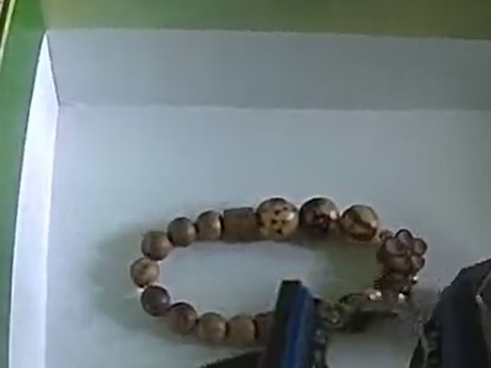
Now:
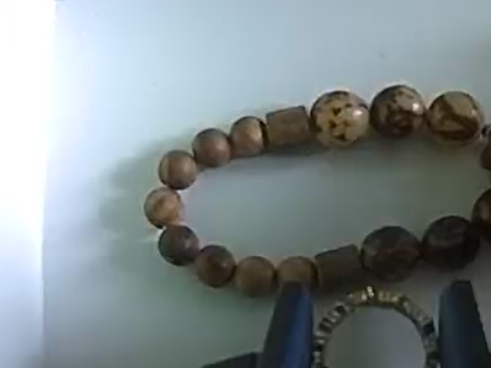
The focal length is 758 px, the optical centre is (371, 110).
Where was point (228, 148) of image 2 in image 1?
[194, 233]
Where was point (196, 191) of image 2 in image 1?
[169, 262]
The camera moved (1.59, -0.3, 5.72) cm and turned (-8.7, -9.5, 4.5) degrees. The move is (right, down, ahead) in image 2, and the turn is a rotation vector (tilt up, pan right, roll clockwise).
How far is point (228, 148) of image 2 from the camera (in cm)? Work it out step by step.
Same point in image 1: (194, 233)
Lens distortion: too large to triangulate
Estimated depth: about 15.0 cm
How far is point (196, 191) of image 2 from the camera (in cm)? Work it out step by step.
Same point in image 1: (169, 262)
Lens distortion: too large to triangulate
Estimated depth: about 14.9 cm
